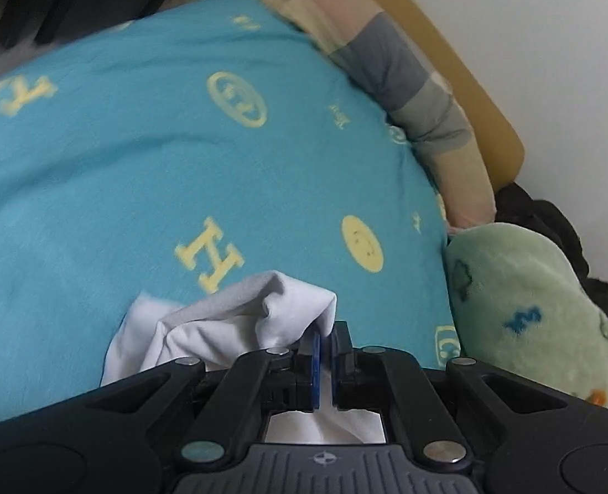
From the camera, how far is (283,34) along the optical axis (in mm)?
567

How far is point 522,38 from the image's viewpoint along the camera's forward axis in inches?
37.20

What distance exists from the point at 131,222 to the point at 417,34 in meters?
0.947

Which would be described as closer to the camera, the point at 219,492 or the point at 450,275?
the point at 219,492

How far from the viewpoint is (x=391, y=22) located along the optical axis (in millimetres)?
724

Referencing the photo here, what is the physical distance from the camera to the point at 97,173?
0.770 feet

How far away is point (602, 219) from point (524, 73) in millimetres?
600

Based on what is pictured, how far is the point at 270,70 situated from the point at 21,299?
0.417 m

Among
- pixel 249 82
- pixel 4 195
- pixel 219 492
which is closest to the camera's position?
pixel 219 492

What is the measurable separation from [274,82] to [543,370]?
0.497 m

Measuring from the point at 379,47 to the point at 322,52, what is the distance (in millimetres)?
112

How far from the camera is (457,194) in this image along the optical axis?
31.18 inches

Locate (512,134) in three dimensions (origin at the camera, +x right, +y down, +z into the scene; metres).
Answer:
(0.620, -0.333, 1.084)

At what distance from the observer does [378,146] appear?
25.27 inches

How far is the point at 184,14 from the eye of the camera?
0.430 m

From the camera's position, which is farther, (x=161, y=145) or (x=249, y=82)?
(x=249, y=82)

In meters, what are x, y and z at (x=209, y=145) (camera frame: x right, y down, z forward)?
(-0.080, -0.084, 0.333)

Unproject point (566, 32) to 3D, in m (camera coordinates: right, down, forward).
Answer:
(0.752, -0.616, 0.889)

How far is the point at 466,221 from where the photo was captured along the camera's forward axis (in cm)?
80.3

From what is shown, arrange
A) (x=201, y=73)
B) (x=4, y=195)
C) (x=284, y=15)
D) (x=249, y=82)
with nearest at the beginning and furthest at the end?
(x=4, y=195) < (x=201, y=73) < (x=249, y=82) < (x=284, y=15)

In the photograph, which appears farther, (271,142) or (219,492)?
(271,142)

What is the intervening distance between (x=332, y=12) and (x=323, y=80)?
164 mm

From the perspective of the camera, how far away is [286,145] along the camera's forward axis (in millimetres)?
431
